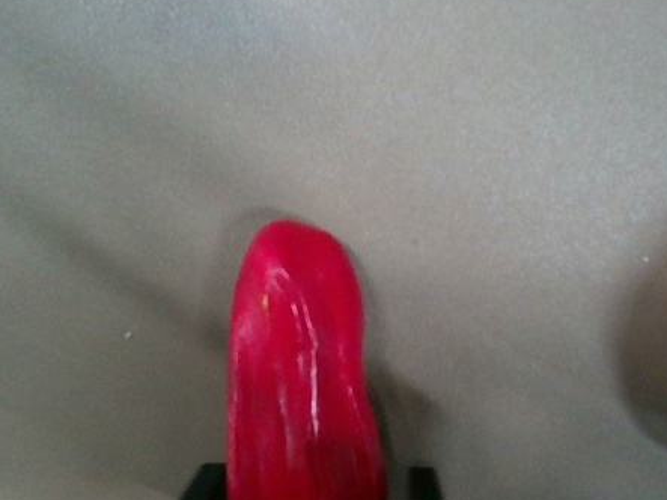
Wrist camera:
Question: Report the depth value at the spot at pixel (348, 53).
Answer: Estimated at 13.5 cm.

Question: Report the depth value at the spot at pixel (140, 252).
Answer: Estimated at 14.7 cm.

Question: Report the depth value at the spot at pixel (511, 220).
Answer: Estimated at 14.0 cm.

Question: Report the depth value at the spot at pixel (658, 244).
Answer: Estimated at 13.9 cm.

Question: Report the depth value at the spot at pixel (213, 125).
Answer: Estimated at 14.0 cm.

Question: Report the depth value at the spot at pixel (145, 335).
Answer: Estimated at 15.1 cm.

